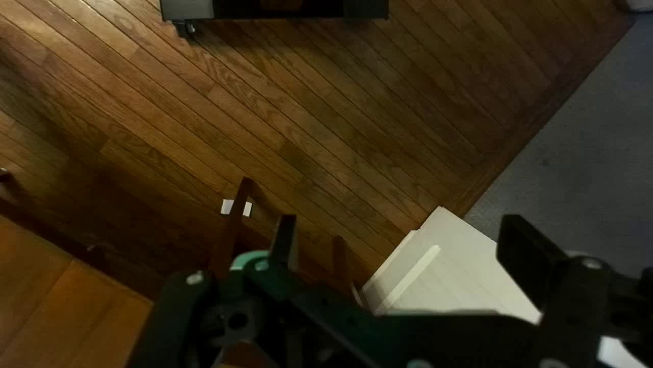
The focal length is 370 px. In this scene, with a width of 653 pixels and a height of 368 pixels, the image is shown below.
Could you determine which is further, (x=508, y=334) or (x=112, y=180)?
(x=112, y=180)

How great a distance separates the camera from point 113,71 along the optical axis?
1.140 metres

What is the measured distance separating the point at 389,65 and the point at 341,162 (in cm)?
36.7

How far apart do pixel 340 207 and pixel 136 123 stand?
2.392 feet

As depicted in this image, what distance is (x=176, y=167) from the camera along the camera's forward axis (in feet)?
4.079

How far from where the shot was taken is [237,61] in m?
1.182

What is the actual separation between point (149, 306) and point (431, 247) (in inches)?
38.69

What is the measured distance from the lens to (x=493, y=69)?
132.4 cm

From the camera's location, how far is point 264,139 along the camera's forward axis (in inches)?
49.60

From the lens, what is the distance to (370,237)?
1.418 meters

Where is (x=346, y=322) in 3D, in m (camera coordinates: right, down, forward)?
(0.004, 0.031, 0.085)

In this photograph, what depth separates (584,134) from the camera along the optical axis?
1418 millimetres

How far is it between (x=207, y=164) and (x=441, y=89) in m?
0.844

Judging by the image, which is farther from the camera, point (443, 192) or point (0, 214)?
point (443, 192)

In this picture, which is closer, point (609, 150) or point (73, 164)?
point (73, 164)

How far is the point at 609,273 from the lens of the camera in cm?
11.3

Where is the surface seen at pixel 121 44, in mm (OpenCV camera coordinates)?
(-621, -423, 1123)

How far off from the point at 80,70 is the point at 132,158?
292mm

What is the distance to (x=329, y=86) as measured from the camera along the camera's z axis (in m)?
1.244

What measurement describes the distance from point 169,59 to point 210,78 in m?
0.133

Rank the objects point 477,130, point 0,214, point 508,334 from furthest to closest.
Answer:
point 477,130 > point 0,214 > point 508,334

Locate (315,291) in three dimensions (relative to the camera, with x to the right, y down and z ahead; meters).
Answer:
(-0.003, 0.027, 0.097)

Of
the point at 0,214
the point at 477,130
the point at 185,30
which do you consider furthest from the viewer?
the point at 477,130
